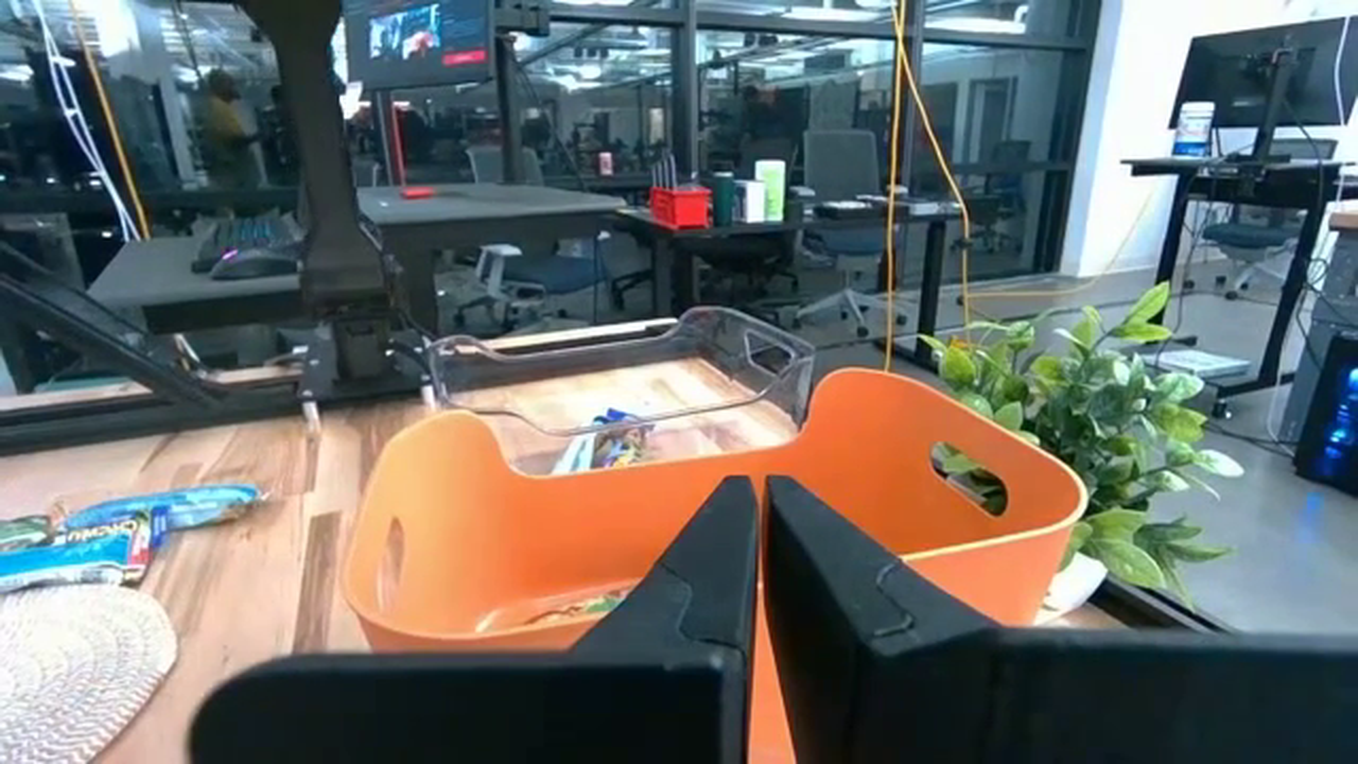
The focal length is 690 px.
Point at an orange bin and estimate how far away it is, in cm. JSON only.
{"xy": [489, 542], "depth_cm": 36.9}
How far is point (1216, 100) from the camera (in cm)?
281.8
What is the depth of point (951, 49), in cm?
440.8
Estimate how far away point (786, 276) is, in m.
3.56
